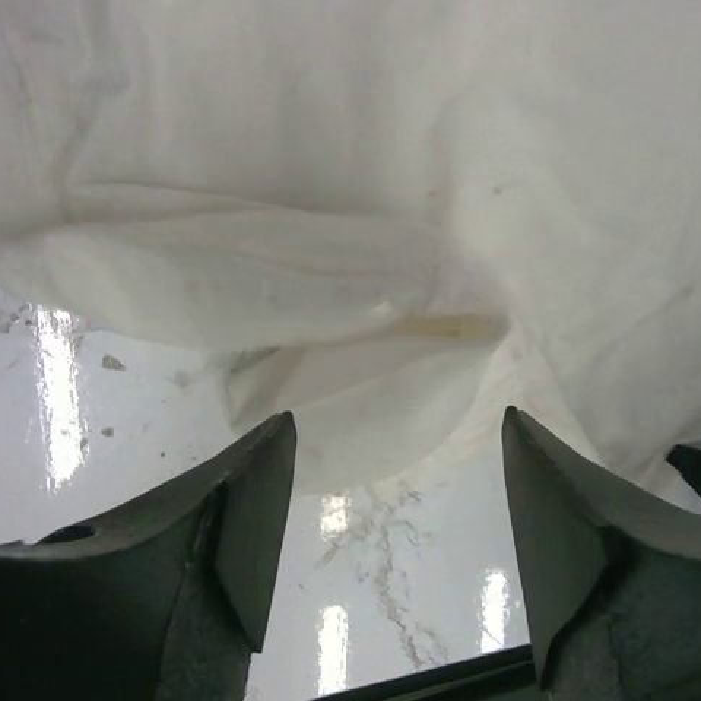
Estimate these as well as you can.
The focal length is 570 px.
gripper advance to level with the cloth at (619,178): 22.1 cm.
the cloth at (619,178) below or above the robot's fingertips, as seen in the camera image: Above.
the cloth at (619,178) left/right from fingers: Right 13.4 cm.
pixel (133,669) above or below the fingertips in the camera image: Below.
